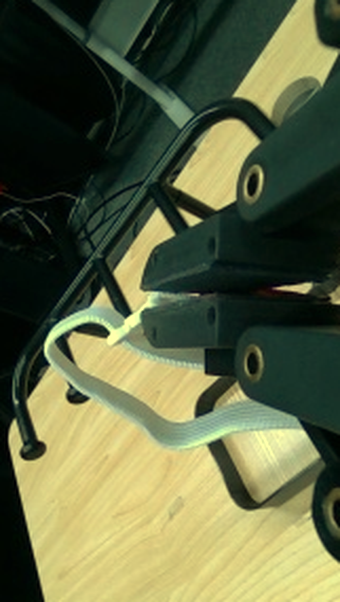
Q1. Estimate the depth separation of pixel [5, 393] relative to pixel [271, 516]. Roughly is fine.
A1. Approximately 121 centimeters

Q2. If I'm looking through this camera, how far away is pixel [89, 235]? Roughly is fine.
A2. Approximately 189 centimeters

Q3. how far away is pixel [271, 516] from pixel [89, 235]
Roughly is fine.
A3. Approximately 167 centimeters

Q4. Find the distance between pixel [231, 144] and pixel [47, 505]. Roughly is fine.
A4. Approximately 45 centimeters

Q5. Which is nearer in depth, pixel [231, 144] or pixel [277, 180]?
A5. Pixel [277, 180]

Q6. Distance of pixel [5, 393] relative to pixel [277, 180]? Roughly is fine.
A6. Approximately 161 centimeters

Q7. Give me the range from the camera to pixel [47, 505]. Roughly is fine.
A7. Approximately 53 centimeters

